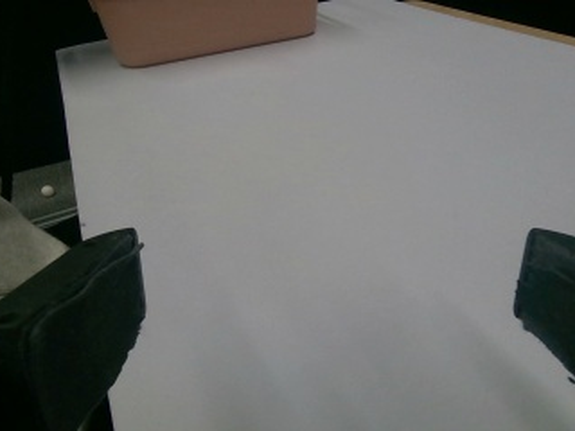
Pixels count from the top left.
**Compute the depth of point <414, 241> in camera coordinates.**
Somewhere near 20.3 centimeters.

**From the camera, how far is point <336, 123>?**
Roughly 31.3 centimeters.

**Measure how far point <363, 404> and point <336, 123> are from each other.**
It comes to 22.5 centimeters.

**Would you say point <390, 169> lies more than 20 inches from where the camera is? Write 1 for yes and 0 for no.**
0

